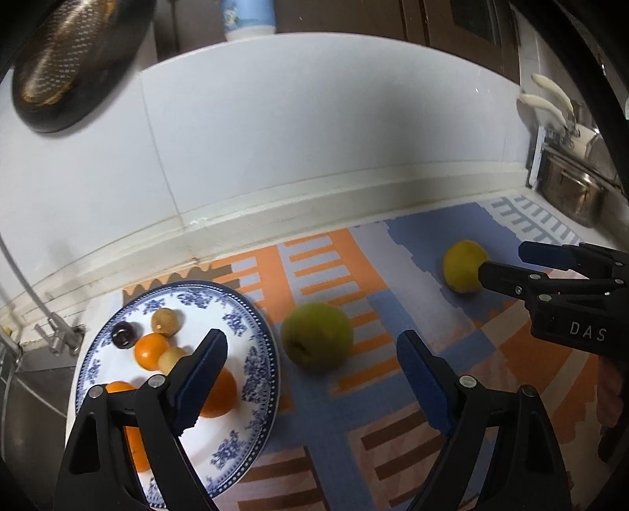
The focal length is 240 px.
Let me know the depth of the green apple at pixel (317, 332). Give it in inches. 5.6
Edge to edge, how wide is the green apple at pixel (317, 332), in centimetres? 4.7
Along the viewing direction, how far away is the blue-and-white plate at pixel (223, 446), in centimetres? 11.5
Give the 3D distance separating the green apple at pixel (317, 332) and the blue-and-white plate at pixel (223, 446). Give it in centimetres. 9.9
